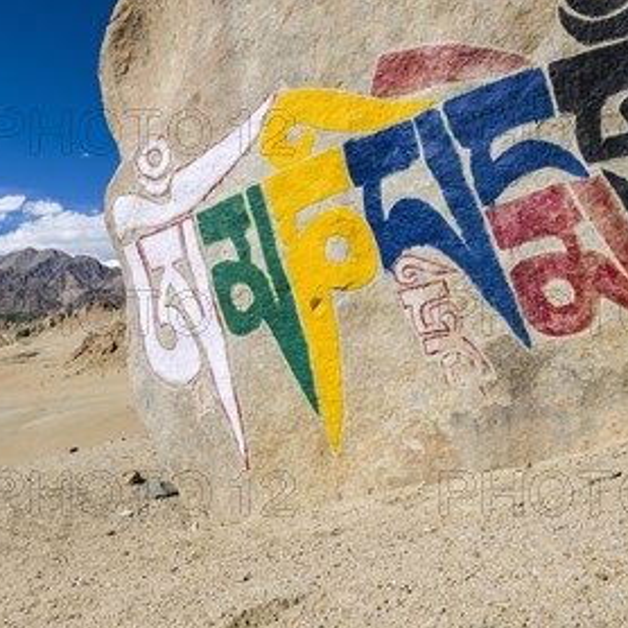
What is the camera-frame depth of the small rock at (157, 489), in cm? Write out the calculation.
Edges: (139, 489), (179, 489)
Real size across the view ≈ 33.3 cm
Size in the image = 179 − 139 = 40 px
Focal length ≈ 820 px
Distance = focal length × real size ÷ size in the image = 820 × 33.3 ÷ 40 = 682.6 cm
